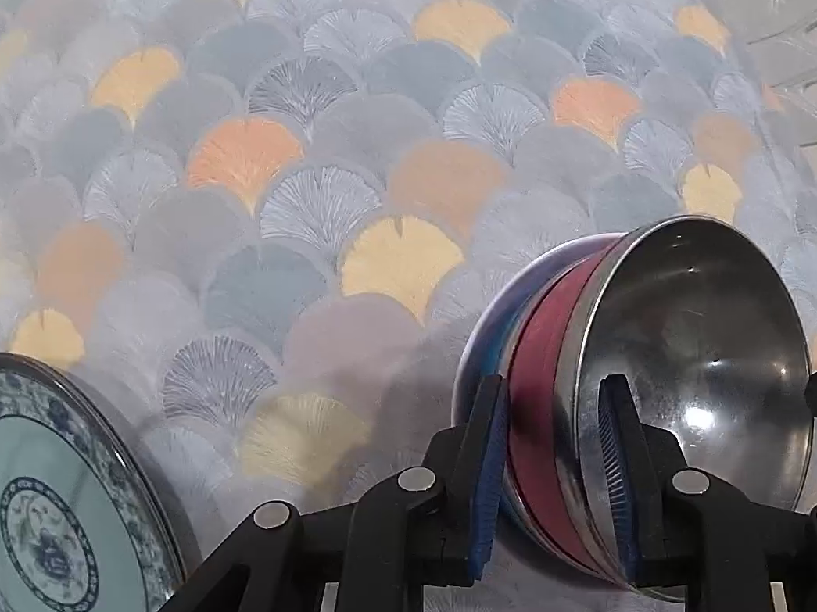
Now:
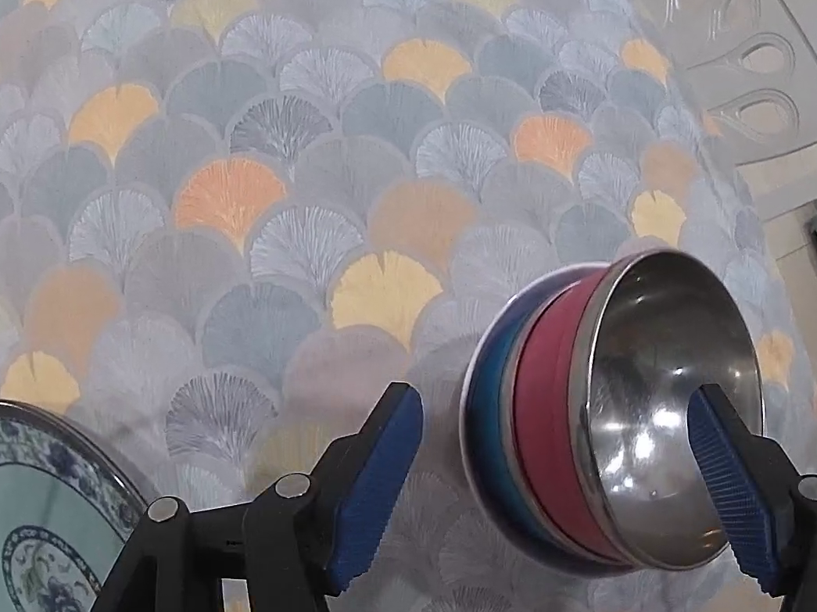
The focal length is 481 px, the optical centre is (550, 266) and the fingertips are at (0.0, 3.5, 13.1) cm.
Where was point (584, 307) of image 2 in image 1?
[589, 277]
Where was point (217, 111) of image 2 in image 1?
[238, 71]
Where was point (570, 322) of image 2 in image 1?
[572, 293]
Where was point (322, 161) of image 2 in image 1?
[343, 121]
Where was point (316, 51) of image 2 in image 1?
[344, 11]
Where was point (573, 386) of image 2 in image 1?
[562, 369]
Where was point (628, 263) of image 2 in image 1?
[648, 229]
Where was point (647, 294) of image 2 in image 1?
[677, 269]
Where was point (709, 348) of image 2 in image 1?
[752, 339]
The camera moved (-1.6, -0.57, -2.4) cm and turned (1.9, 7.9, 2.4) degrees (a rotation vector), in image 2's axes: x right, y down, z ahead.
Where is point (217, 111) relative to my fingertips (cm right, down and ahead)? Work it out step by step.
Same point in image 1: (238, 71)
Lens distortion: large, but it mostly cancels out here
Corrected for the turn = (238, 71) rotated by (-1.9, -7.9, -2.4) degrees = (130, 85)
Shift in x = 130 - 217 = -87 px
Pixels from centre = 130 - 550 = -420 px
Depth = (focal length × move right - pixels from centre × move ahead) / shift = (481 × (-1.6) - (-420) × (-2.4)) / (-87) = (-769.6 - 1008) / (-87) = -1777.6 / (-87) = 20.4 cm
Right of the camera ≈ -18.0 cm
Down from the camera ≈ -8.4 cm
Offset = (right, down, depth) - fingertips = (-18.0, -8.4, 20.4) - (0.0, 3.5, 13.1) = (-18.0, -11.9, 7.3) cm
Would the fingertips close on that exact spot? no
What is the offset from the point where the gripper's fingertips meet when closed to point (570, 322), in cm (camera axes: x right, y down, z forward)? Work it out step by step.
Same point in image 1: (572, 293)
Lens distortion: small
Corrected for the turn = (572, 293) rotated by (-1.9, -7.9, -2.4) degrees = (507, 310)
Shift in x = 507 - 570 = -63 px
Pixels from centre = 507 - 550 = -43 px
Depth = (focal length × move right - pixels from centre × move ahead) / shift = (481 × (-1.6) - (-43) × (-2.4)) / (-63) = (-769.6 - 103.2) / (-63) = -872.8 / (-63) = 13.9 cm
Right of the camera = (x - centre x) × depth / focal length = (570 - 550) × 13.9 / 481 = 0.6 cm
Down from the camera = (y - centre y) × depth / focal length = (322 - 266) × 13.9 / 481 = 1.6 cm
Offset = (right, down, depth) - fingertips = (0.6, 1.6, 13.9) - (0.0, 3.5, 13.1) = (0.6, -1.9, 0.8) cm
Would the fingertips close on that exact spot? maybe
